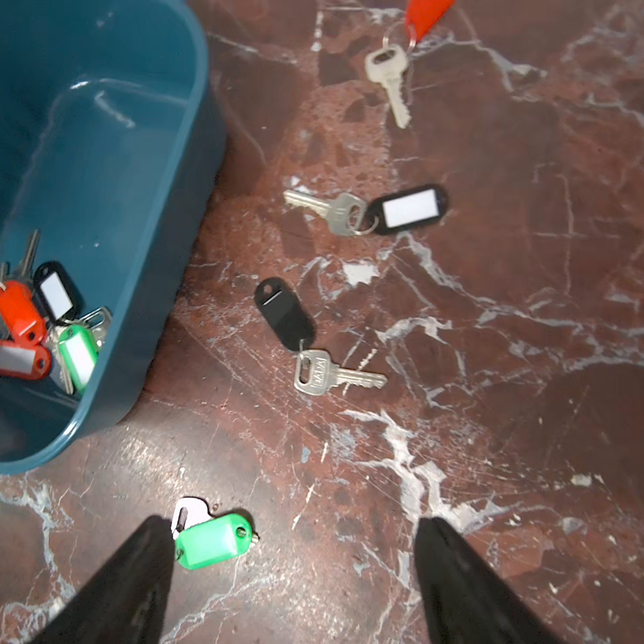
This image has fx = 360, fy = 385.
**Which has fewer pixel columns between it and the image's left edge: the black-tagged key at pixel (278, 302) or the white tag at pixel (410, 209)?
Options: the white tag | the black-tagged key**
the black-tagged key

**In the camera's view, which way would the black-tagged key at pixel (278, 302) need to slide to line up with the white tag at pixel (410, 209): right or left?
Options: right | left**
right

